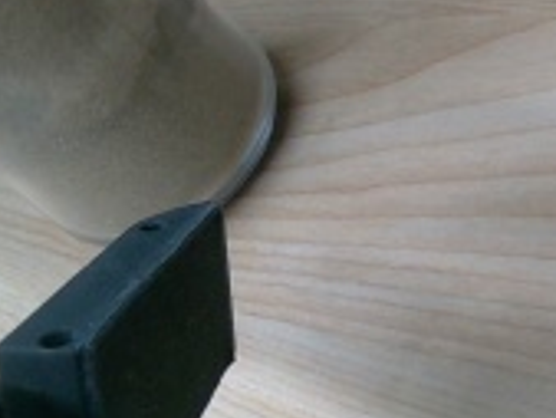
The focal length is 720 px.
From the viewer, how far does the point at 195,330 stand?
0.09 metres

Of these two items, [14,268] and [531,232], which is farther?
[14,268]

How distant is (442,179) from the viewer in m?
0.17

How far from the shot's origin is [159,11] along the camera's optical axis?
189mm

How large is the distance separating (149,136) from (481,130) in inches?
3.33

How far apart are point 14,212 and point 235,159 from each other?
0.11 meters

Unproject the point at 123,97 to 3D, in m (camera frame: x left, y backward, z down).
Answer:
(0.037, -0.187, -0.028)

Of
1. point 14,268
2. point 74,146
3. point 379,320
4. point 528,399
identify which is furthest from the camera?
point 14,268

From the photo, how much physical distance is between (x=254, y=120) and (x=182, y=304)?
0.12 meters

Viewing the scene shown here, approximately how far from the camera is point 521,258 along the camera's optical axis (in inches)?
5.68

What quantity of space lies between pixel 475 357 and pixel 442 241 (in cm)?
3.0

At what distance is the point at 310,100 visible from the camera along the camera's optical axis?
0.22 m

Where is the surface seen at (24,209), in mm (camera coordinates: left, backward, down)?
(86, -273, 0)

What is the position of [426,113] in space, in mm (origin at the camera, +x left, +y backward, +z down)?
(-39, -186, -25)

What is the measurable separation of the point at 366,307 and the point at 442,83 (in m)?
0.07

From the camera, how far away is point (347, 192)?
18.6 cm

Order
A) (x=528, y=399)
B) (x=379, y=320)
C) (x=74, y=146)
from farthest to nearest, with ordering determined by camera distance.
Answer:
(x=74, y=146), (x=379, y=320), (x=528, y=399)

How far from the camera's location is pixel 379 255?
168 millimetres

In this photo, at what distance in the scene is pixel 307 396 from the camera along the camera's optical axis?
6.20 inches

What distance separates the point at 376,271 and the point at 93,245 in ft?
0.34

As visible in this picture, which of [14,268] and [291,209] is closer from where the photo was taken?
[291,209]

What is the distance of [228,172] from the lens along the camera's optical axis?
0.669ft
